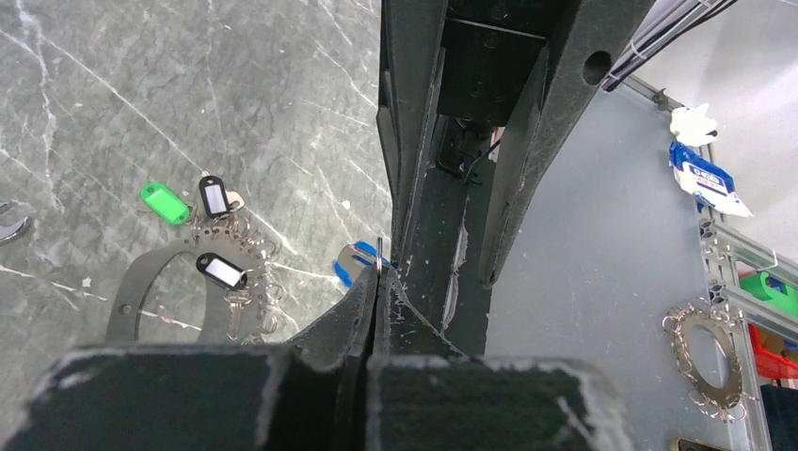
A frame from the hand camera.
If the gripper moves right in the camera's view, relative to the key at (239, 298) is it heading away from it or toward it?
Answer: away from it
If this photo were mirrored horizontally, on which side of the gripper would the green tag at (159, 197) appear, right or left?
Answer: right
If someone accidentally deleted half the image and the spanner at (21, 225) vanished, which half went, right or left?
Answer: left
Once the picture is rotated 180 degrees, which would have the larger top-origin y pixel value, the spanner or the key at (239, 298)?
Answer: the spanner
Suppose this photo were printed on window glass so it reads correctly from indoors. Seen from outdoors, is the key at (239, 298) to the right or left of the spanner?
Answer: left
